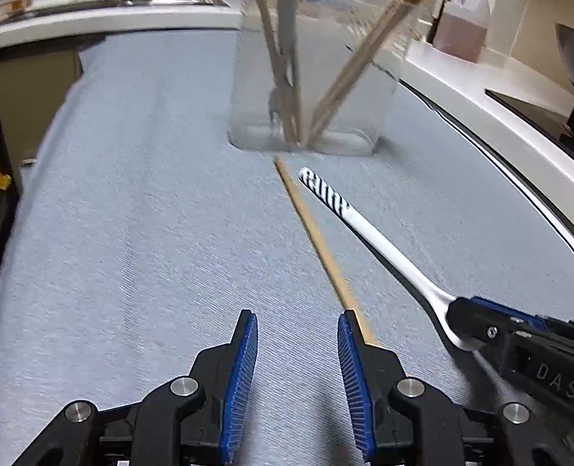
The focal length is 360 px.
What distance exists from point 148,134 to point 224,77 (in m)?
0.19

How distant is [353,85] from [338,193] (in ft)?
0.34

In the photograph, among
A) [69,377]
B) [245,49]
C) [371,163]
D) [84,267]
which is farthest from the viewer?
[371,163]

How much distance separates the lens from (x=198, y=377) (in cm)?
8.6

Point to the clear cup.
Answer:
[316, 86]

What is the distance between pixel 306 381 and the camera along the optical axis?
0.16 m

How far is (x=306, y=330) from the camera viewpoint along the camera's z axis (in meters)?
0.18

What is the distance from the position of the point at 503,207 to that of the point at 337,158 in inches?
6.97

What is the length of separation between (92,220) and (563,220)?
44.3 cm

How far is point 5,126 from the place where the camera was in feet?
2.02

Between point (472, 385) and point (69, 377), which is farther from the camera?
point (472, 385)

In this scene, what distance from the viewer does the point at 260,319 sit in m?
0.18

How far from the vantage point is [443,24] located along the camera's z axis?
0.75 meters

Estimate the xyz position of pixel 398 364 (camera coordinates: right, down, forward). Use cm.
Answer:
(3.1, 3.7, 9.0)

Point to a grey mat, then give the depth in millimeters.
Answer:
(160, 225), 216 millimeters

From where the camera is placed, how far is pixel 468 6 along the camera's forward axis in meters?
0.69

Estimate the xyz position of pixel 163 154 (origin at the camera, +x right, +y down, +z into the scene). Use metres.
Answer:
(-0.103, -0.065, 0.276)

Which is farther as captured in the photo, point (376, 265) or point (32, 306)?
point (376, 265)

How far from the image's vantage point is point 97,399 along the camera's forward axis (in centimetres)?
12.7
